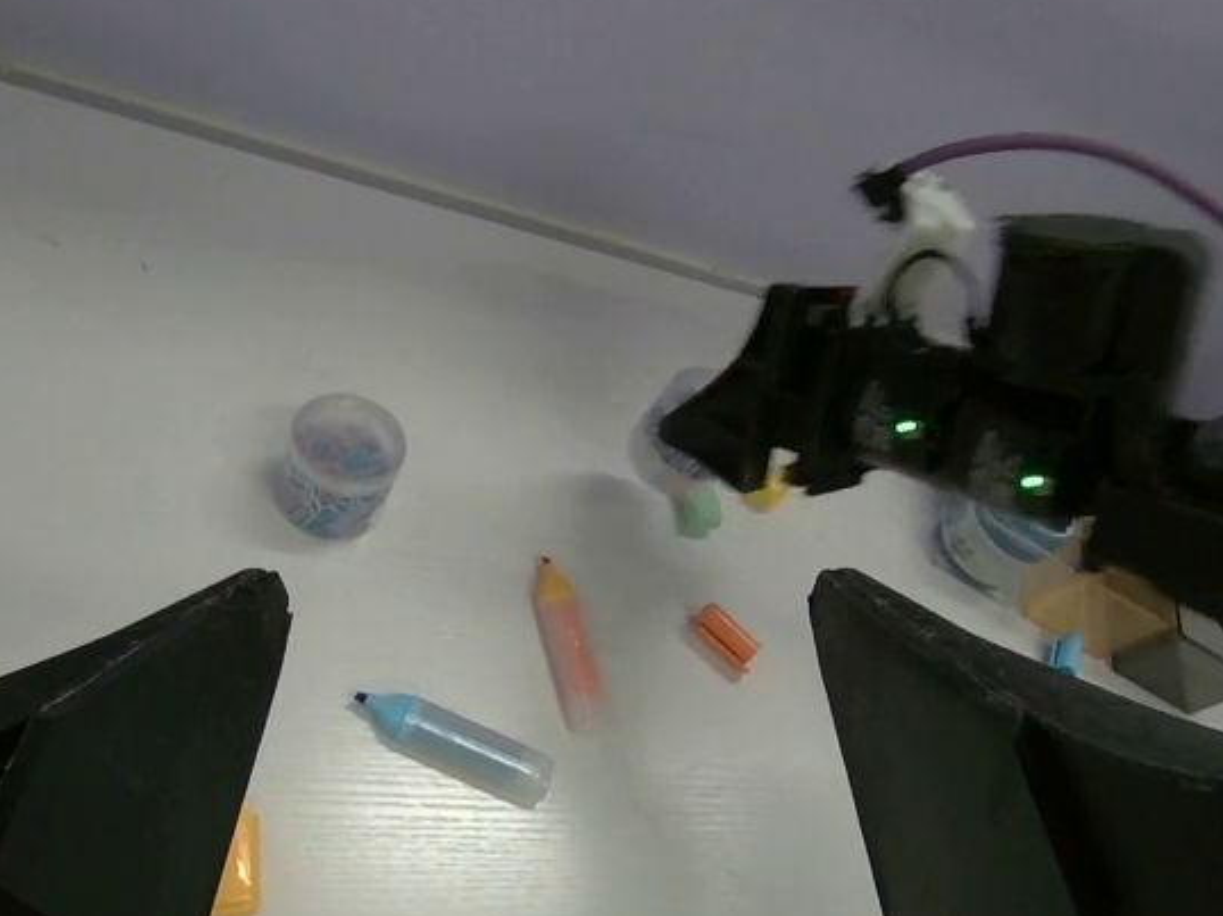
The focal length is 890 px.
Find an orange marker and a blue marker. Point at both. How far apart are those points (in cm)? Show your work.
Orange marker: pixel (578, 678), depth ≈ 46.5 cm
Blue marker: pixel (430, 735), depth ≈ 41.5 cm
Gap across the image ≈ 7.1 cm
Depth gap = 46.5 - 41.5 = 5.0 cm
Straight-line distance = √(gap across the image² + depth gap²) = √(7.1² + 5.0²) = 8.7 cm
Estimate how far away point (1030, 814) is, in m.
0.079
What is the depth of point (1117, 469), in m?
0.315
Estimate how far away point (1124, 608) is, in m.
0.617
